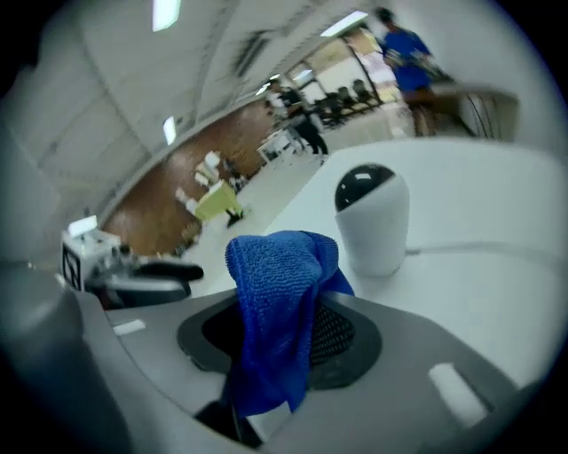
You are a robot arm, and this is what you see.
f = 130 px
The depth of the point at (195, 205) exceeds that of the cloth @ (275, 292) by 3.41 m.
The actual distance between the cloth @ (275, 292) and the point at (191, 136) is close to 4.94 m.
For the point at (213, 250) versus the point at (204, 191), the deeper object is the point at (204, 191).
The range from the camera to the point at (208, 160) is 3.41 m.
